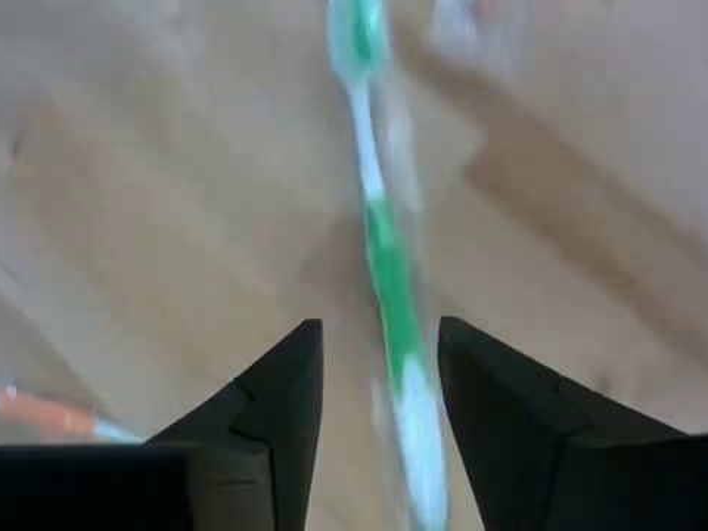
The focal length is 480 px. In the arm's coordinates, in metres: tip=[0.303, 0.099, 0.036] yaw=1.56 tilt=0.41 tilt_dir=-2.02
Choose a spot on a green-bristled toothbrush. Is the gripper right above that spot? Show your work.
Green-bristled toothbrush: at (357, 27)
Where the gripper would land: (430, 296)
Gap right in the image ≈ -0.025 m
Gap up in the image ≈ 0.081 m
Image right, in the arm's axes = (cos(yaw), sin(yaw)) = (cos(1.56), sin(1.56)) = (0.011, 1.000)
Image up, in the arm's axes = (-sin(yaw), cos(yaw)) = (-1.000, 0.011)
Move = gap right · image right + gap up · image up = -0.025 · (0.011, 1.000) + 0.081 · (-1.000, 0.011) = (-0.081, -0.024) m
Goal = tip + move = (0.303, 0.099) + (-0.081, -0.024) = (0.222, 0.075) m
Length of the move = √((-0.081)² + (-0.024)²) = 0.084 m
Lined up (within 0.02 m)? 0.084 ≥ 0.02, so no
